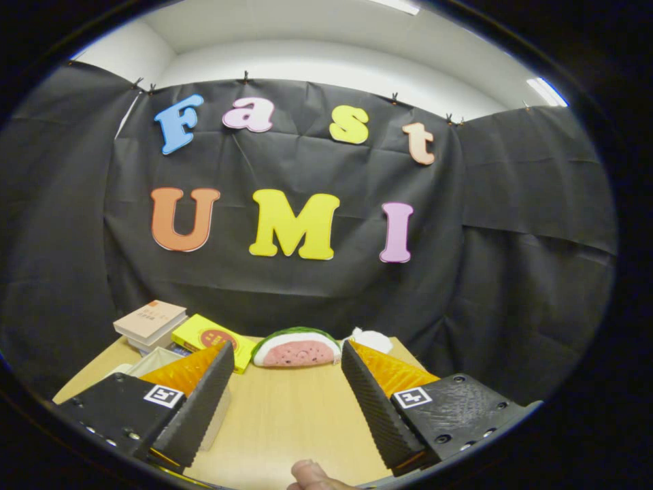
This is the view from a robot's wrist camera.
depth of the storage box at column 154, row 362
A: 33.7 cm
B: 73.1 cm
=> A
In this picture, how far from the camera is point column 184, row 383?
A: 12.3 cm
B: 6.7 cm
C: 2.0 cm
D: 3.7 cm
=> B
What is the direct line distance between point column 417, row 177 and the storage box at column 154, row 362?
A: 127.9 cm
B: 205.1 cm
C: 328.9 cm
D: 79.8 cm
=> A
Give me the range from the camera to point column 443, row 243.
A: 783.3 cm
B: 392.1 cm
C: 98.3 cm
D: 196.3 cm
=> C
